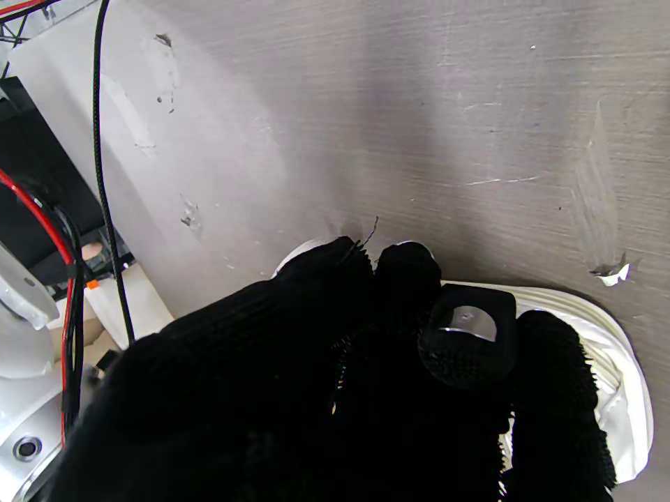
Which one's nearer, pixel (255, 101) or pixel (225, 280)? pixel (255, 101)
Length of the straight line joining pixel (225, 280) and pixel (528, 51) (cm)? 52.4 cm
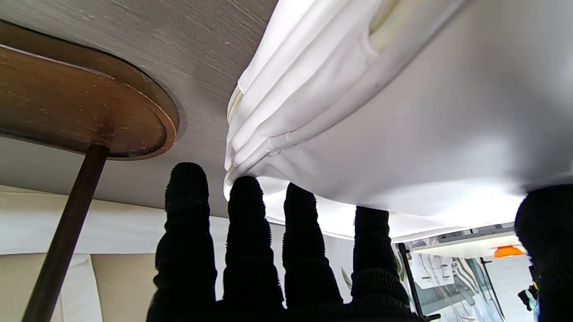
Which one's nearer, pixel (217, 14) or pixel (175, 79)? pixel (217, 14)
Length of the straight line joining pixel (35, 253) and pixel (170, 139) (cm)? 27.0 cm
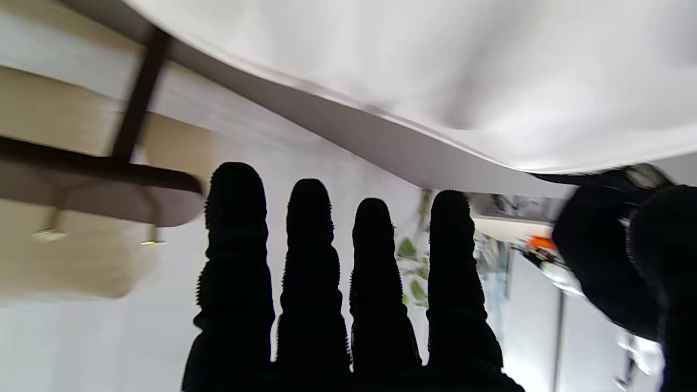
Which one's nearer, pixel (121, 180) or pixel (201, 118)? pixel (121, 180)
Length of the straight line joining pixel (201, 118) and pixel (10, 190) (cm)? 26.5 cm
